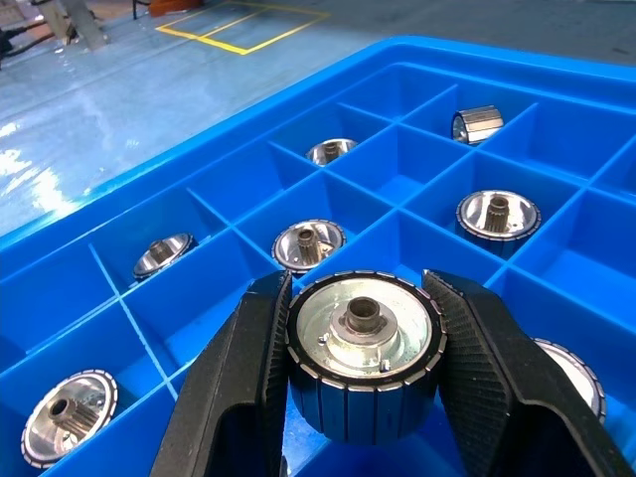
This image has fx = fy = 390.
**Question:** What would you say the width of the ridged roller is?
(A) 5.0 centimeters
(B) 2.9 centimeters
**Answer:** B

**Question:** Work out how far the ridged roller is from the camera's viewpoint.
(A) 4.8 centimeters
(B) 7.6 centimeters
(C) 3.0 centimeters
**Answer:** B

